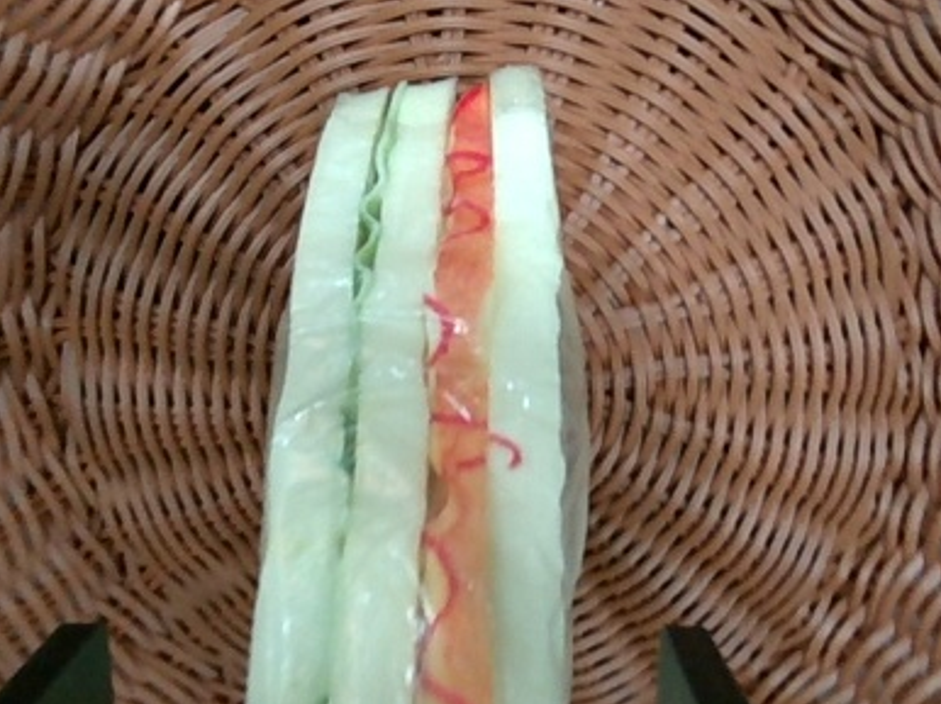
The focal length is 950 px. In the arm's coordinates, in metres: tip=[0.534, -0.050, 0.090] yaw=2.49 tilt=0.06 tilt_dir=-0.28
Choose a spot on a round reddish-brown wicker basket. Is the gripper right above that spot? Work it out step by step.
Round reddish-brown wicker basket: at (886, 227)
Going straight down, the gripper lands at: (392, 641)
Offset right in the image ~ 0.109 m
Offset up in the image ~ 0.064 m
Image right, in the arm's axes = (cos(yaw), sin(yaw)) = (cos(2.49), sin(2.49)) = (-0.795, 0.606)
Image up, in the arm's axes = (-sin(yaw), cos(yaw)) = (-0.606, -0.795)
Move = offset right * image right + offset up * image up = 0.109 * (-0.795, 0.606) + 0.064 * (-0.606, -0.795) = (-0.125, 0.015) m
New position = tip + move = (0.534, -0.050) + (-0.125, 0.015) = (0.409, -0.035) m
Length of the move = sqrt((-0.125)**2 + 0.015**2) = 0.126 m
Lined up (within 0.02 m)? 0.126 >= 0.02, so no
